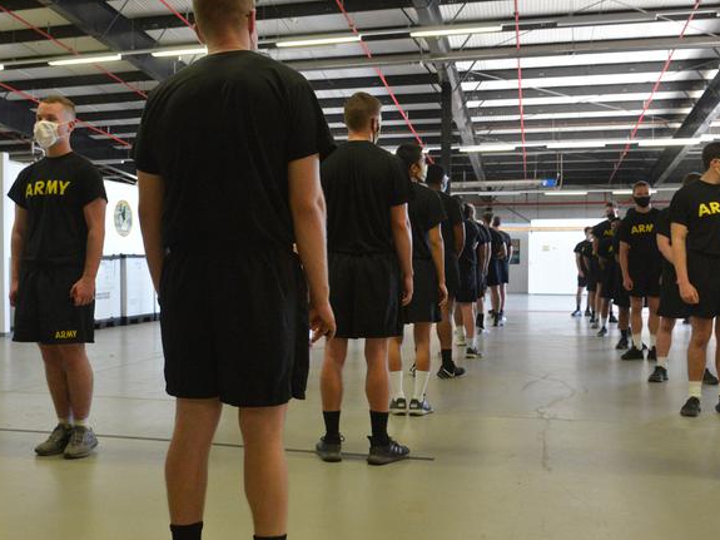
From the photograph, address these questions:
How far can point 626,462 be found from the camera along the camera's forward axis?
333cm

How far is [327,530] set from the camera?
2.37 metres

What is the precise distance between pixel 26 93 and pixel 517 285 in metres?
19.1

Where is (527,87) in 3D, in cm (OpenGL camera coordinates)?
(342, 376, -1501)

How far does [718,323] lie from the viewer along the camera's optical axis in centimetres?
459

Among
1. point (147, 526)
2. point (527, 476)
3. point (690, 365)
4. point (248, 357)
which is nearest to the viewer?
point (248, 357)

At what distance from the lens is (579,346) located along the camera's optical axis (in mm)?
8619

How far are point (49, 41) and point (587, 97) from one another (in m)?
10.8

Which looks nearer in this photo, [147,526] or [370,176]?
[147,526]

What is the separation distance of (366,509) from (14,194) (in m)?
2.25

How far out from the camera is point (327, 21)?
11809mm

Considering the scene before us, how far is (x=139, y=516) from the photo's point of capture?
2.45 metres

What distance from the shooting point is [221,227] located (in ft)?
5.50

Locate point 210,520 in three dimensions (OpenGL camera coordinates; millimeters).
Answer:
(-515, -863, -2430)

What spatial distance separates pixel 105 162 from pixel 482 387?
16995 millimetres

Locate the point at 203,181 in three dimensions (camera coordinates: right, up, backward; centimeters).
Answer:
(-37, 21, -168)

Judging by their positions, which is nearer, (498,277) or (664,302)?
(664,302)

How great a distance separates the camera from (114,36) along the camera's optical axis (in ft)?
35.2

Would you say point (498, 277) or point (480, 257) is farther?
point (498, 277)

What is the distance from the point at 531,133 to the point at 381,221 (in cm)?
1707

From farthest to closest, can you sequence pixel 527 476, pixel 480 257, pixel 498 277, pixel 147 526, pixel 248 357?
pixel 498 277 → pixel 480 257 → pixel 527 476 → pixel 147 526 → pixel 248 357

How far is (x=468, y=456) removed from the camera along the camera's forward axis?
339 cm

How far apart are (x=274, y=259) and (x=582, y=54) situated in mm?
11948
